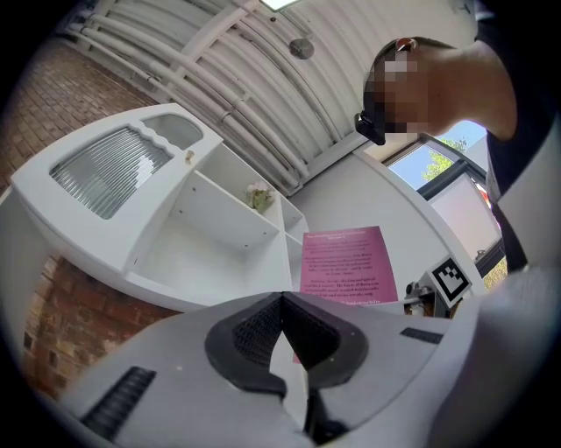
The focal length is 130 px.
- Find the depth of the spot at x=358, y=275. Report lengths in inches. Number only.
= 8.4
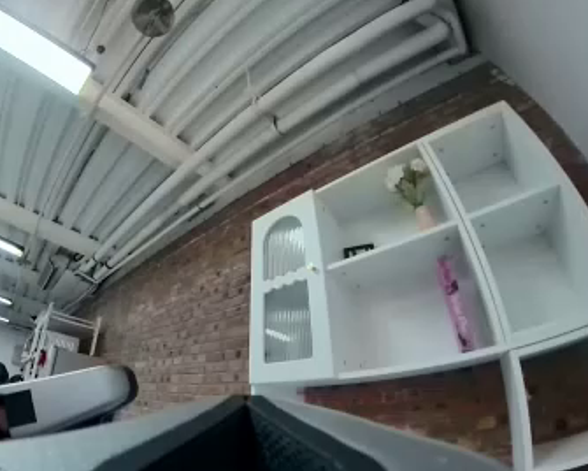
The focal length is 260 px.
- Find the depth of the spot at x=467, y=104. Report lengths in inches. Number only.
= 48.2
